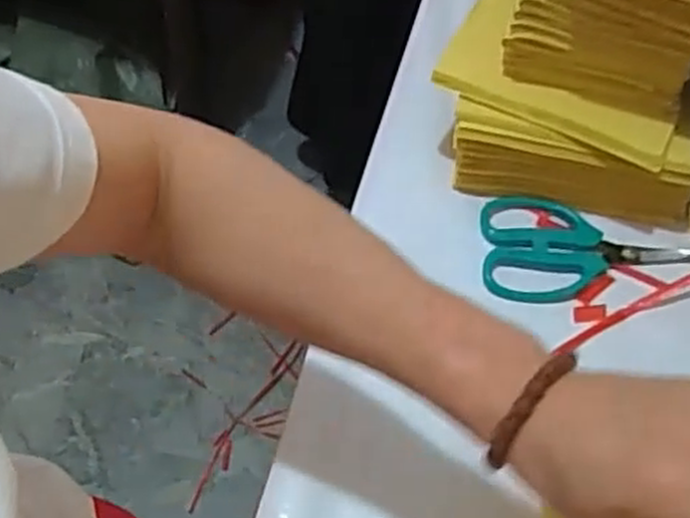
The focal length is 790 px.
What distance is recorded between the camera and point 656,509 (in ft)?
0.90

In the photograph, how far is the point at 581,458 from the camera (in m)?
0.29

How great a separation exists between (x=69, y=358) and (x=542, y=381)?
131.2 cm

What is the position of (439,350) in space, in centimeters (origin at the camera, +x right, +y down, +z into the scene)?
(3.8, 3.7, 32.6)

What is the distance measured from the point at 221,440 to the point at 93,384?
266 millimetres

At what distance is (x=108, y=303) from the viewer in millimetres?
1548

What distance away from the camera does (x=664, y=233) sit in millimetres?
590

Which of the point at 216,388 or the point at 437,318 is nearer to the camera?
the point at 437,318

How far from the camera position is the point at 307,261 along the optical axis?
34.0 cm

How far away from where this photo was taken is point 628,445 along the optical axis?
28.6 centimetres

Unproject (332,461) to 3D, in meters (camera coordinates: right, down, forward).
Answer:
(-0.008, 0.124, 0.479)

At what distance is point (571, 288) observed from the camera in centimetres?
55.6

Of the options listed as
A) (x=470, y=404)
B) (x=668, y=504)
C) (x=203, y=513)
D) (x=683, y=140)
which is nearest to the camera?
(x=668, y=504)

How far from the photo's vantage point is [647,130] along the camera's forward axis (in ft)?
1.83

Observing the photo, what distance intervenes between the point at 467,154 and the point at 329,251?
260 millimetres

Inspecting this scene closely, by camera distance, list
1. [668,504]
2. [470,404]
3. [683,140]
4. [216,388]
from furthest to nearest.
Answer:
[216,388] → [683,140] → [470,404] → [668,504]

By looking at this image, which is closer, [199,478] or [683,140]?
[683,140]

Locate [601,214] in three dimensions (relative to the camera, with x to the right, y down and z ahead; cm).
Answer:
(18.6, -3.2, 59.5)

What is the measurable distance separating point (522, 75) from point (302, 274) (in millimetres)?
295

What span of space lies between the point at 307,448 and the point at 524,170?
250 mm

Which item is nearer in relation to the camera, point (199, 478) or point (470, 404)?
point (470, 404)

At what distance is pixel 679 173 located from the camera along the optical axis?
1.817 ft

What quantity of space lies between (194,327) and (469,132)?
106.5 cm
